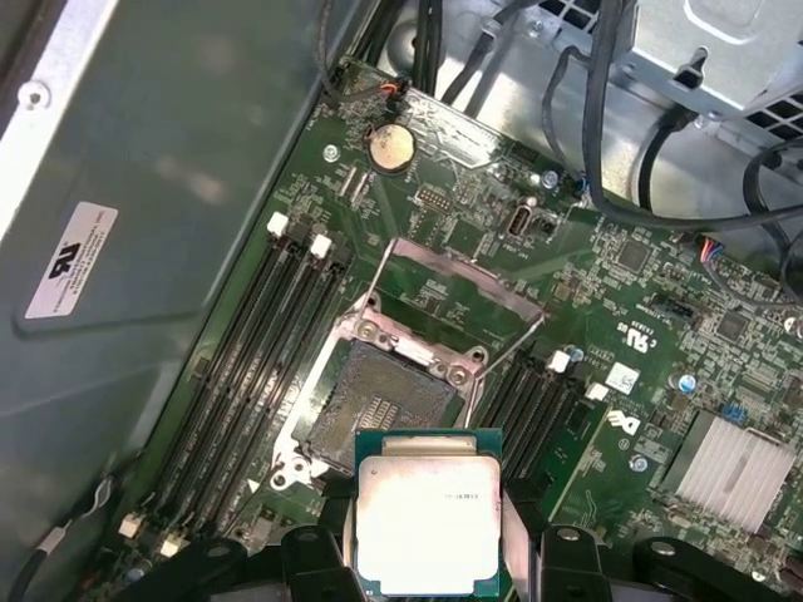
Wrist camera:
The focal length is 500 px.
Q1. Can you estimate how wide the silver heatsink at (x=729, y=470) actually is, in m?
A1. Roughly 0.048 m.

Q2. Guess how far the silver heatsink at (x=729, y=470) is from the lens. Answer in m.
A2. It's roughly 0.229 m from the lens.

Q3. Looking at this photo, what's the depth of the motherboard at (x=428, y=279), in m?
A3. 0.232 m.

